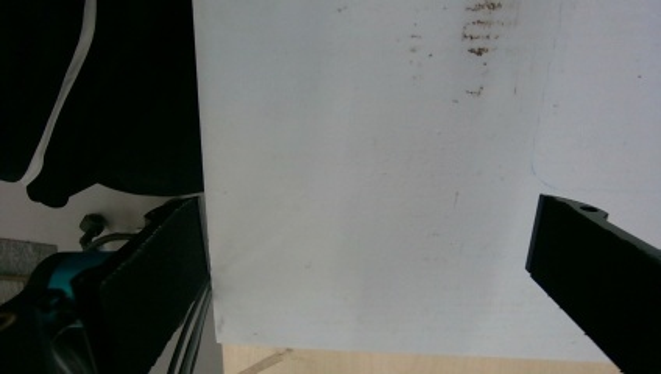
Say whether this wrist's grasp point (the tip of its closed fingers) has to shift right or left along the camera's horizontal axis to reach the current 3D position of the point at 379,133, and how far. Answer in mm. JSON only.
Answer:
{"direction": "right", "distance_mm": 35}

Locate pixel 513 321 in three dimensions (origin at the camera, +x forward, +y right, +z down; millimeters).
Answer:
(356, 194, 143)

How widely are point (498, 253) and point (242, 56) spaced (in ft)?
0.989

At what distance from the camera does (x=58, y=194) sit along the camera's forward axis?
1.346 ft

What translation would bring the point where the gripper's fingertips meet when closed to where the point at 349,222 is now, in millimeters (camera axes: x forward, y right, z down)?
(216, 10, 28)

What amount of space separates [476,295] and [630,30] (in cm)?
26.7

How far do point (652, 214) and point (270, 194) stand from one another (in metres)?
0.361

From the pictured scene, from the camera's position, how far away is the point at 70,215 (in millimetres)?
1108

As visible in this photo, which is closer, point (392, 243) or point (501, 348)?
point (392, 243)

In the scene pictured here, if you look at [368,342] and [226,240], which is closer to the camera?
[226,240]

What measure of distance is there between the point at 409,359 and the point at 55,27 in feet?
1.625

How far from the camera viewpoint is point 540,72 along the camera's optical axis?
28.4 cm

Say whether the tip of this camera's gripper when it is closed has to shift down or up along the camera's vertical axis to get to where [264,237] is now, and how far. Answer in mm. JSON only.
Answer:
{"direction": "down", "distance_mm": 44}

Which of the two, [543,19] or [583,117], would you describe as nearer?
[543,19]

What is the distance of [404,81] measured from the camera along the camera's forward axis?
0.948ft

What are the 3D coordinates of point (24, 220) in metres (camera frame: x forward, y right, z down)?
(1.117, -1.016, 0.114)

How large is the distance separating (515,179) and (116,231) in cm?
120.9

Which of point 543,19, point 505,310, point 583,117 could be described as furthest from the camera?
point 505,310

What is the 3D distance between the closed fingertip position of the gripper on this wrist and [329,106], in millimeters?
200

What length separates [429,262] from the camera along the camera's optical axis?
1.109 ft

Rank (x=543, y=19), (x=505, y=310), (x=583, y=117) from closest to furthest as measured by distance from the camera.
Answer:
(x=543, y=19)
(x=583, y=117)
(x=505, y=310)

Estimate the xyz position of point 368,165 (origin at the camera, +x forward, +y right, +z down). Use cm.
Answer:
(31.1, 3.5, -1.9)

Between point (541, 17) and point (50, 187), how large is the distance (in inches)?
21.10

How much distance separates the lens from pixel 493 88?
28.8cm

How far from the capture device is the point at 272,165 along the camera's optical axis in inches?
12.38

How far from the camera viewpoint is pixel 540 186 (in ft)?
1.024

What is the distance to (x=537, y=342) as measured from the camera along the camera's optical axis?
363 millimetres
